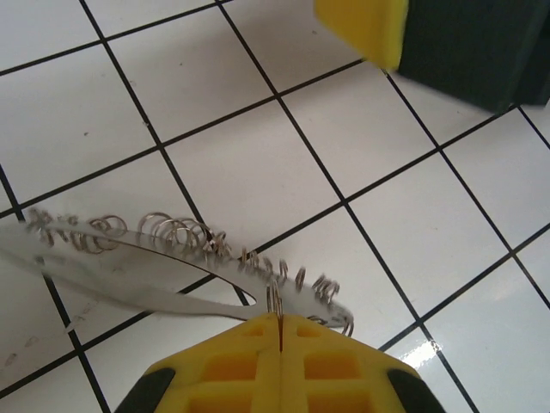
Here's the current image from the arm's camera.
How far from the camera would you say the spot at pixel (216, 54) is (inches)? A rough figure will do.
Approximately 11in
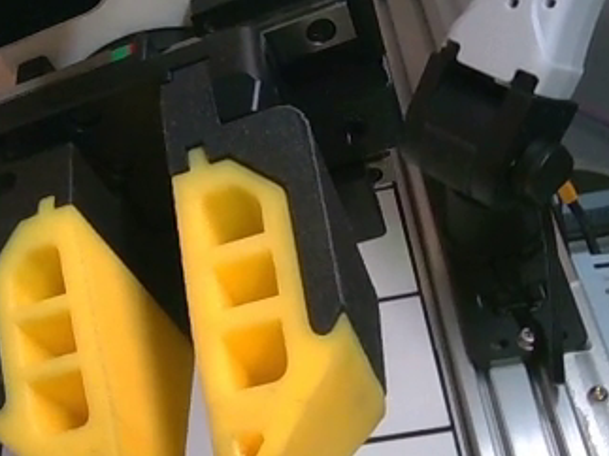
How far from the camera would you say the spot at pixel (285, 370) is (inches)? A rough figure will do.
Approximately 5in
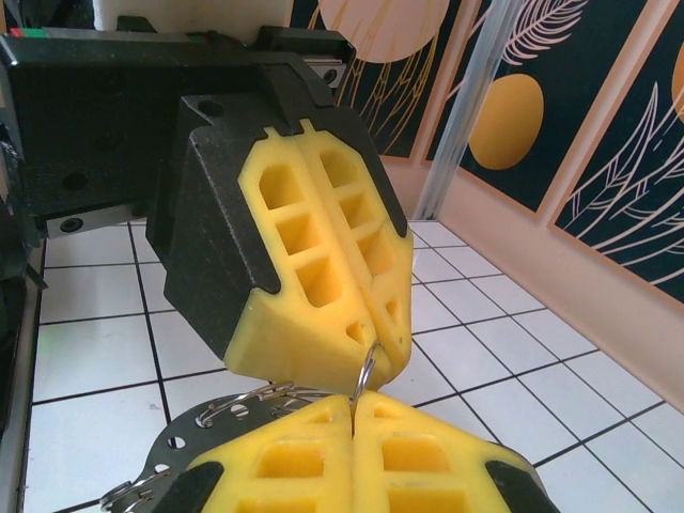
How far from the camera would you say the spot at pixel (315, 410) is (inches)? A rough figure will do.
Approximately 3in
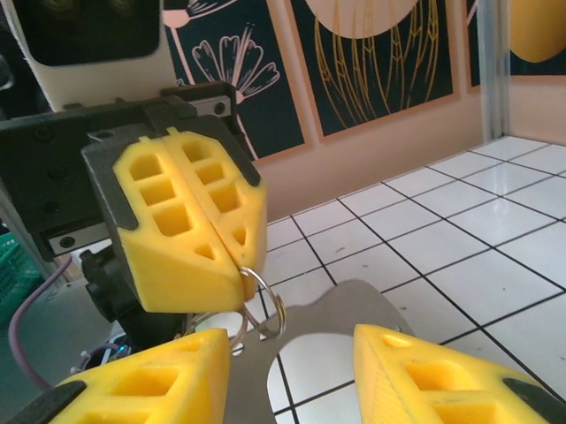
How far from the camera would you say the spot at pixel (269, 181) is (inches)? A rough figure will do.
Approximately 30in
